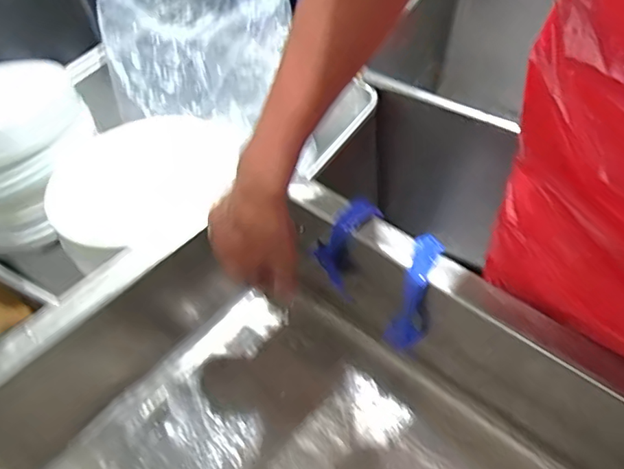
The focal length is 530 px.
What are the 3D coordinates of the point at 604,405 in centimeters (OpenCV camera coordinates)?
(34.3, 20.1, 60.5)

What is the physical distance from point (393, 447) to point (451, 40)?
121.3 centimetres

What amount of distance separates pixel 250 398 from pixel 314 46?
0.432m

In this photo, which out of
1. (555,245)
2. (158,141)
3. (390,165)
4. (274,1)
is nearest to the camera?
(555,245)

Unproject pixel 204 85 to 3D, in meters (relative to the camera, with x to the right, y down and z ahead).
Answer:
(-0.237, -0.331, 1.182)

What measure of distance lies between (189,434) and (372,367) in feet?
0.794

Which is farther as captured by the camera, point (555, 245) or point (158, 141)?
point (158, 141)

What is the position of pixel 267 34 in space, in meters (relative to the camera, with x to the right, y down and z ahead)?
(-0.098, -0.443, 1.174)

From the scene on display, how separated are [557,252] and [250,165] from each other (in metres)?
0.293

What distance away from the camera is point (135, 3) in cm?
126.0

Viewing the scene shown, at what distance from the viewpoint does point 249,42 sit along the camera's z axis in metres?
1.184

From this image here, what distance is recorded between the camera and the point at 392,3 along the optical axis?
434 mm

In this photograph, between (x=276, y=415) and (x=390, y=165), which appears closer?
(x=276, y=415)

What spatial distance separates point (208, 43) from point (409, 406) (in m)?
0.927

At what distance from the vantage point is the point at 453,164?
4.505 ft

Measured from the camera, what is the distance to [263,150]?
1.510 feet

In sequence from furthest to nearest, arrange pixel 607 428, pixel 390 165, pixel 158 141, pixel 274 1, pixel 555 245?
pixel 390 165, pixel 274 1, pixel 158 141, pixel 607 428, pixel 555 245

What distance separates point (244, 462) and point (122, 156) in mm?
601

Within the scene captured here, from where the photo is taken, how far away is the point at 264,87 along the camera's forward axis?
45.01 inches

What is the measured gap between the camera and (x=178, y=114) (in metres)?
1.138

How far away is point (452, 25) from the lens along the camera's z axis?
1.462 m

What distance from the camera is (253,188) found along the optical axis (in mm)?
470

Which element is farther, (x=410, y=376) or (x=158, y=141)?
(x=158, y=141)
